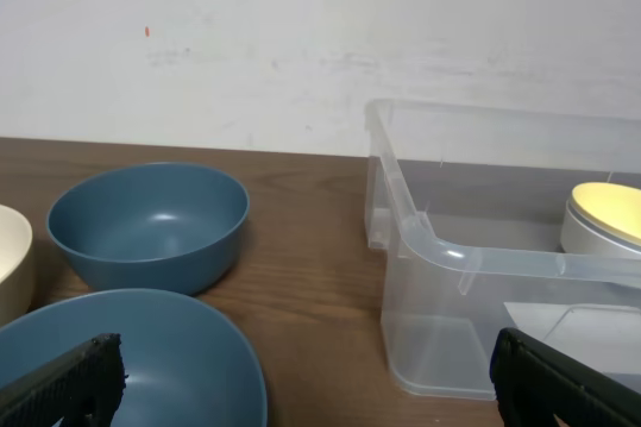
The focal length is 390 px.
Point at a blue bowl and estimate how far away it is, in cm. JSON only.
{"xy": [145, 224], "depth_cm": 40.1}
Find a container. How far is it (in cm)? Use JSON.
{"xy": [478, 168], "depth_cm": 43.9}
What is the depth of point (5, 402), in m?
0.064
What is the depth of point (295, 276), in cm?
36.2
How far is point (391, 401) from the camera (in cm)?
26.1
